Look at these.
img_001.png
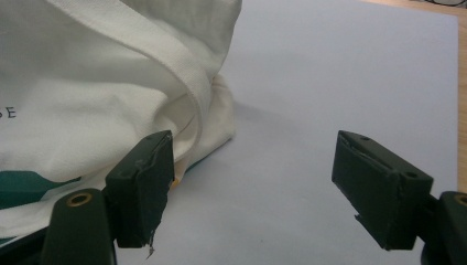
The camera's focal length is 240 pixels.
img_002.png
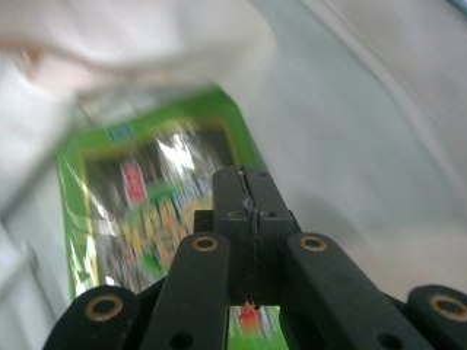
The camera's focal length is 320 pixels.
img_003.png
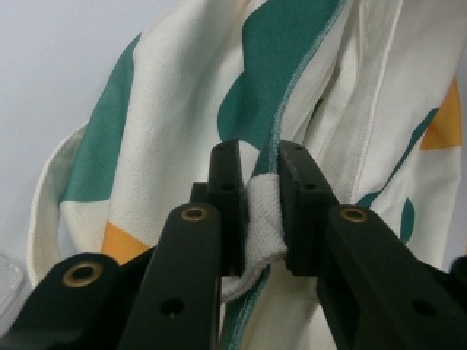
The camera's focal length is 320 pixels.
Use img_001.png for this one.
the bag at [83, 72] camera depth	0.163 m
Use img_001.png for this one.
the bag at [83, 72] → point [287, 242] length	0.182 m
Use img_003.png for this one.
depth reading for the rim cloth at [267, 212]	0.095 m
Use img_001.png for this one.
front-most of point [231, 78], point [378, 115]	Point [378, 115]
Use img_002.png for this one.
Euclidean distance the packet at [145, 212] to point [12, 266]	0.066 m
